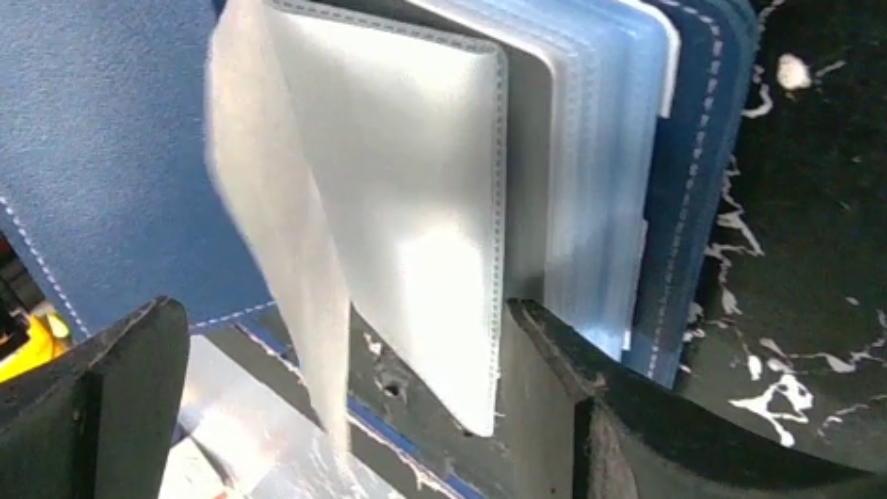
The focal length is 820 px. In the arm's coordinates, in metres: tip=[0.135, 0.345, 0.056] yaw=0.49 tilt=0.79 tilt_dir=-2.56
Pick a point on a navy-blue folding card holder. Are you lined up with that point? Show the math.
Navy-blue folding card holder: at (42, 25)
Spot straight below the gripper: (394, 264)
Gap right in the picture ≈ -0.063 m
Gap up in the picture ≈ 0.036 m
Picture right, in the arm's axes = (cos(yaw), sin(yaw)) = (cos(0.49), sin(0.49)) = (0.882, 0.471)
Picture up, in the arm's axes = (-sin(yaw), cos(yaw)) = (-0.471, 0.882)
Move = gap right * picture right + gap up * picture up = -0.063 * (0.882, 0.471) + 0.036 * (-0.471, 0.882) = (-0.073, 0.002) m
Goal = tip + move = (0.135, 0.345) + (-0.073, 0.002) = (0.062, 0.347) m
Length of the move = sqrt((-0.073)^2 + 0.002^2) = 0.073 m
Lined up (within 0.02 m)? 0.073 >= 0.02, so no
